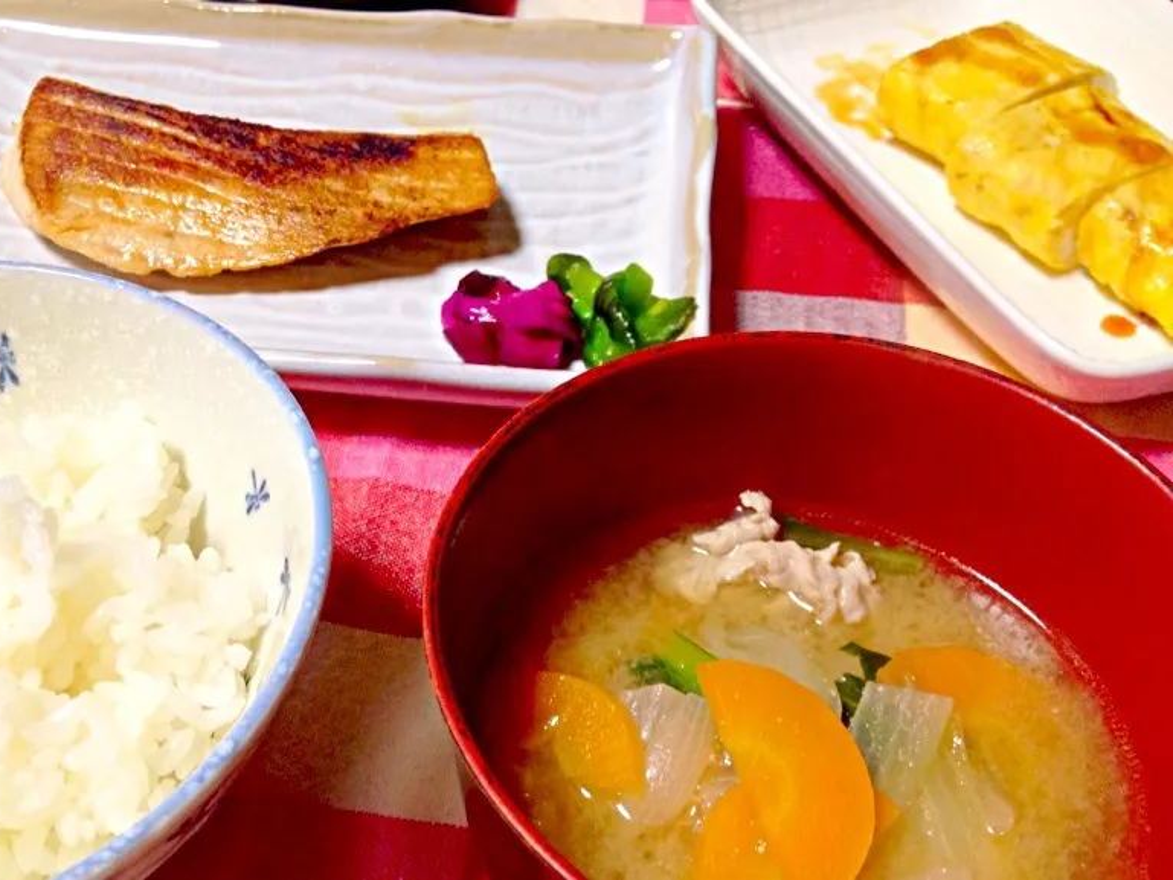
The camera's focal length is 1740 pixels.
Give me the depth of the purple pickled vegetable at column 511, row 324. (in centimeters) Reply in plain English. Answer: About 39.8 cm.
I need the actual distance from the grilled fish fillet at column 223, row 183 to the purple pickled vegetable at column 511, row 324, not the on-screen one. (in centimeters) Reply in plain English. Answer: Roughly 9.0 cm in a straight line.
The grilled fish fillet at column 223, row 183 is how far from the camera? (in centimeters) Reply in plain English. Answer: 43.9 cm, roughly.
